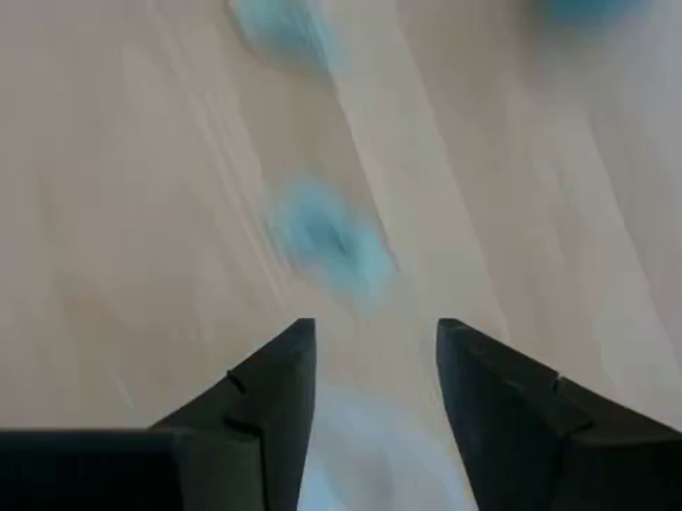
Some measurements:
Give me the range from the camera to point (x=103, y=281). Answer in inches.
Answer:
7.3 in
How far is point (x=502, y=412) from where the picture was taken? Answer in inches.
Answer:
2.9 in
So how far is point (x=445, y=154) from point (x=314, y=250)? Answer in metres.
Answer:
0.088 m
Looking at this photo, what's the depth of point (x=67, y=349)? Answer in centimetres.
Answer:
17.7 cm
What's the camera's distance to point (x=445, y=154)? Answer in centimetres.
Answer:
23.9 cm
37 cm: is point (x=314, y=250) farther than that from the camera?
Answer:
no
